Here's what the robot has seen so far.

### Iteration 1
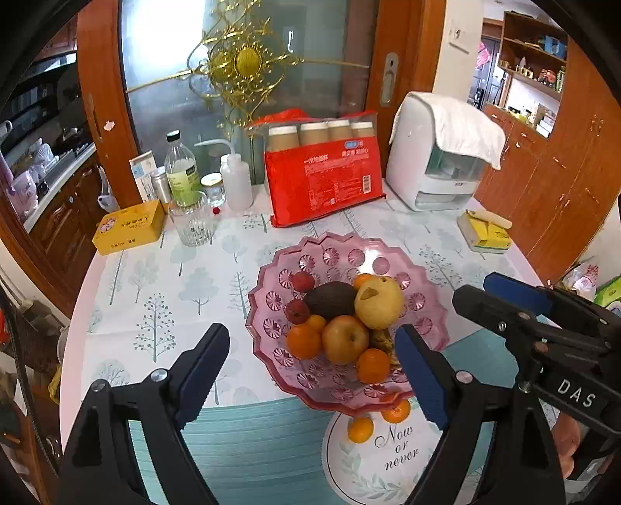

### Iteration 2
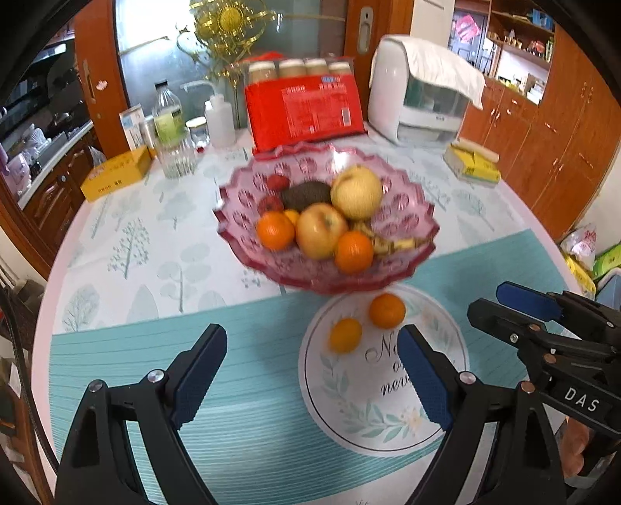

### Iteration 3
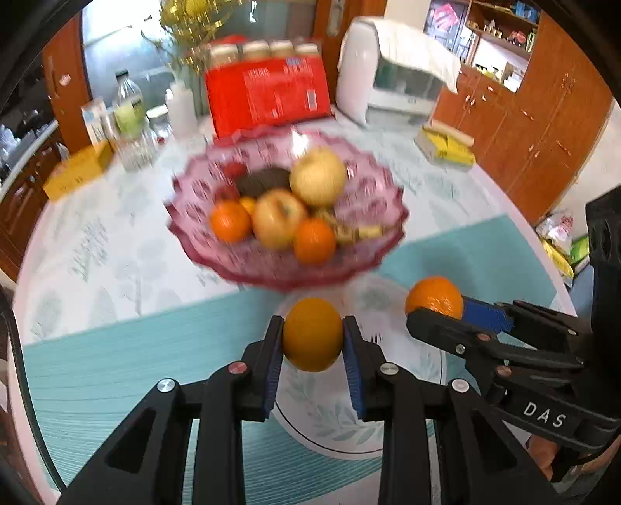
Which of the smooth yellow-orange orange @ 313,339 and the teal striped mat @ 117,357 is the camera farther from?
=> the teal striped mat
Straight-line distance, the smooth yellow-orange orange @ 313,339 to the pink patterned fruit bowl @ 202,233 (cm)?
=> 18.5 centimetres
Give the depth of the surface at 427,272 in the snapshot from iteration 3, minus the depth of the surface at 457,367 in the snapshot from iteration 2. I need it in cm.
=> 7.1 centimetres
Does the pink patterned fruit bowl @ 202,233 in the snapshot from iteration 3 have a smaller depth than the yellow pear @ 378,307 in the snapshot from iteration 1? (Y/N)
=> Y
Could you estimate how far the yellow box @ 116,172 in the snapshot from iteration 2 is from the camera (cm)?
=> 37.9 centimetres
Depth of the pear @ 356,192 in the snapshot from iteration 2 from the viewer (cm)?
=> 26.3 centimetres
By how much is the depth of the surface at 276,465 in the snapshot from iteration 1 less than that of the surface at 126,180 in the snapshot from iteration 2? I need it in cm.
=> 18.2 centimetres
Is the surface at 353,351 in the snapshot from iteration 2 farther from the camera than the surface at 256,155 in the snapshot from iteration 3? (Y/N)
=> N
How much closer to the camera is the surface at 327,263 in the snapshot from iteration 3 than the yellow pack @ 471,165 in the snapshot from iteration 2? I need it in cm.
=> 19.8 centimetres
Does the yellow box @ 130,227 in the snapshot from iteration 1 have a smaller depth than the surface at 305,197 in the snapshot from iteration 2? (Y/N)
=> N
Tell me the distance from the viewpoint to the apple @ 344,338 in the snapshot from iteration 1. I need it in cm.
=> 28.4 centimetres
